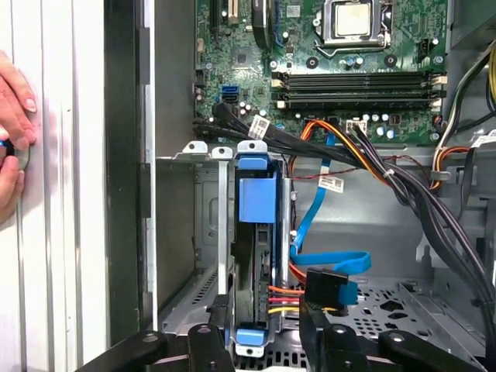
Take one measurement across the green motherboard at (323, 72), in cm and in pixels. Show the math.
Physical size: about 24.1 cm
Opposite edges: (197, 72), (443, 72)
Size in pixels = 443 - 197 = 246 px
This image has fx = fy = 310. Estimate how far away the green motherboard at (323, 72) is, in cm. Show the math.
Distance from the camera = focal length * physical size / size in pixels = 310 * 24.1 / 246 = 30.4 cm
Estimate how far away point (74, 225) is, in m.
0.377
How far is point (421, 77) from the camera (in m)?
0.289
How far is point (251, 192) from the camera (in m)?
0.183
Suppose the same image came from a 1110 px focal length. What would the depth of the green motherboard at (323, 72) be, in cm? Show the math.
Distance from the camera = focal length * physical size / size in pixels = 1110 * 24.1 / 246 = 108.7 cm
